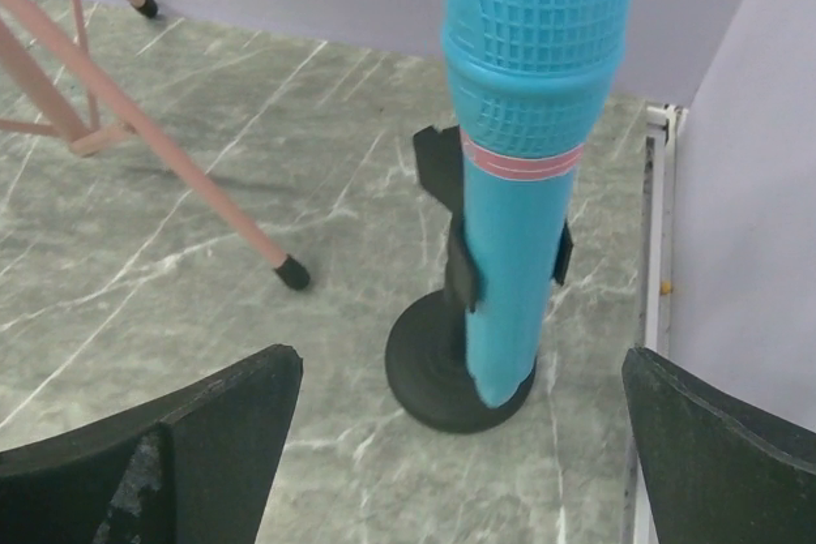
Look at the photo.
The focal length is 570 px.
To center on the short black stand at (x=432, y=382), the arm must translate left.
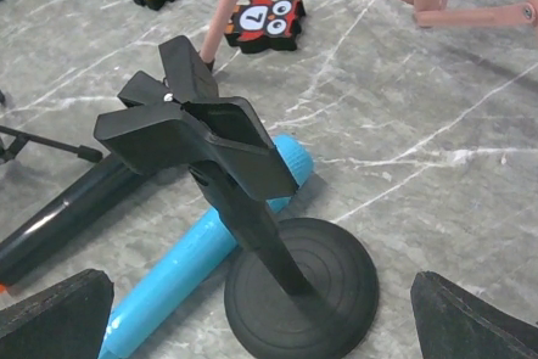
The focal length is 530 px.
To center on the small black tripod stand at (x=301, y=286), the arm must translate right.
